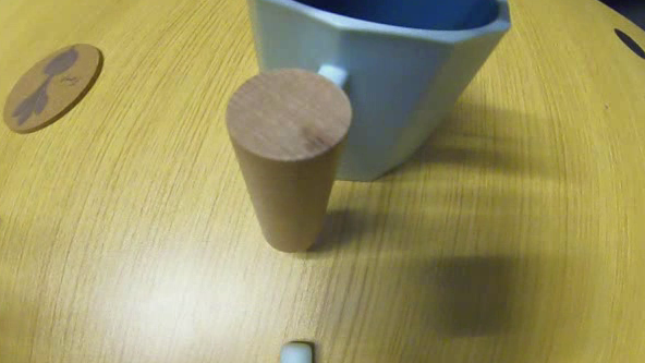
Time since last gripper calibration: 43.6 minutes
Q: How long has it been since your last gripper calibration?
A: It has been 43.6 minutes since the last gripper calibration.
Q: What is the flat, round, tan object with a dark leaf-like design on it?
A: It looks like a coaster.
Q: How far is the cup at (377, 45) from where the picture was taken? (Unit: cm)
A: ~7.2 cm
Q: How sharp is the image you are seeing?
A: Slightly soft and blurry.
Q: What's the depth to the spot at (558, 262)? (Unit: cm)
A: ~14.9 cm
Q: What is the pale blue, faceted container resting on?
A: It is resting on a wooden table-like surface.
